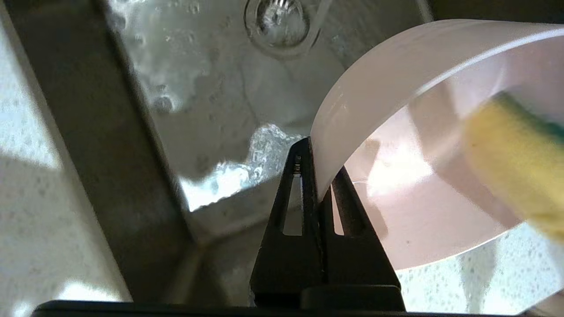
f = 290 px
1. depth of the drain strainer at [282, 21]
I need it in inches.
17.4
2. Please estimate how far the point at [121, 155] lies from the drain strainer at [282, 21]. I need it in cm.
30.9
